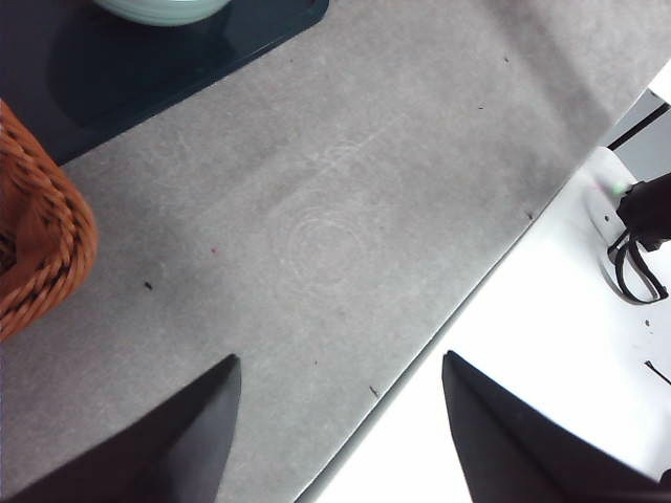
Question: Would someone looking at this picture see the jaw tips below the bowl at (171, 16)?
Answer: Yes

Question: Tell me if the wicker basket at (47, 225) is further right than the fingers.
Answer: No

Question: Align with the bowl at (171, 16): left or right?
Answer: Left

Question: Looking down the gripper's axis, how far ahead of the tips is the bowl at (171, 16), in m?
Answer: 0.216 metres

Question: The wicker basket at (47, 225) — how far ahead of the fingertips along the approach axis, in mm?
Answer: 101 millimetres

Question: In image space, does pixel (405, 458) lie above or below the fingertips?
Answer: Below

